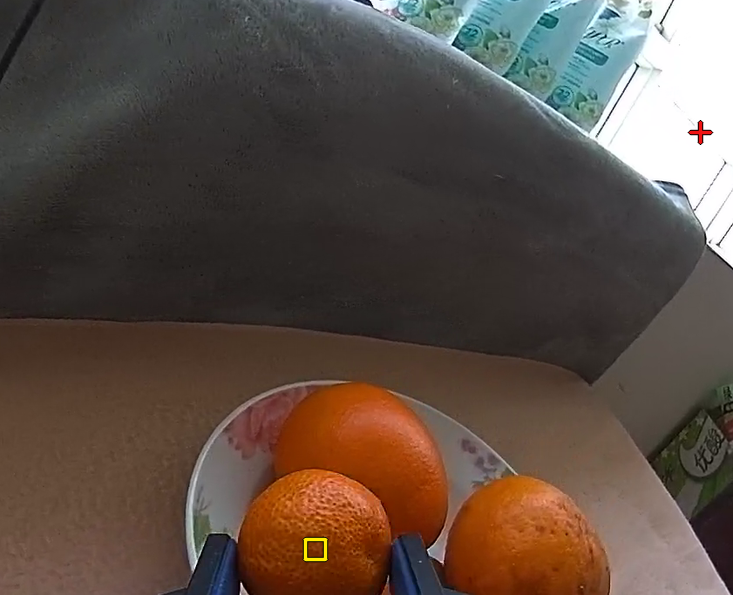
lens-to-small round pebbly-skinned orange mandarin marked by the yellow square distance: 0.099 m
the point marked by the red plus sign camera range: 1.470 m
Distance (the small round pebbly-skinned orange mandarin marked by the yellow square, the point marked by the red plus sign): 1.877 m
